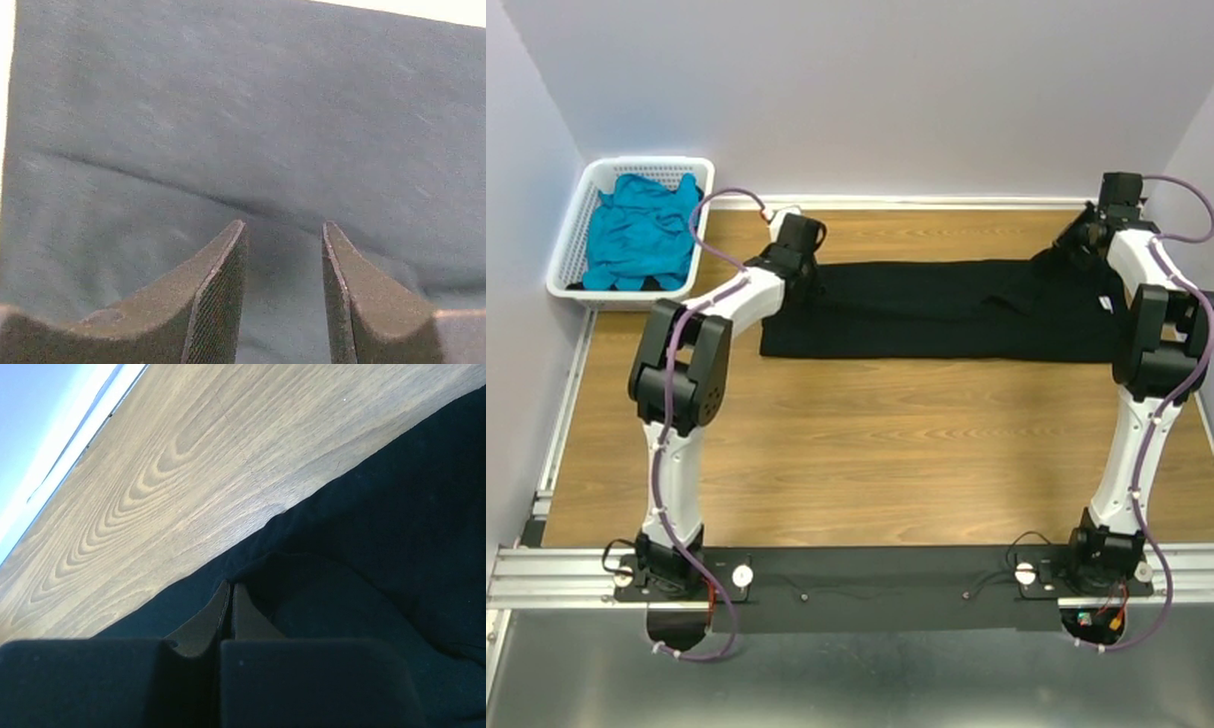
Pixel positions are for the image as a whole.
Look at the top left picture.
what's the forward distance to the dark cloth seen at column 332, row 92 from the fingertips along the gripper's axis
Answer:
60mm.
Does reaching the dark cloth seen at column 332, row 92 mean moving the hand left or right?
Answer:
Right.
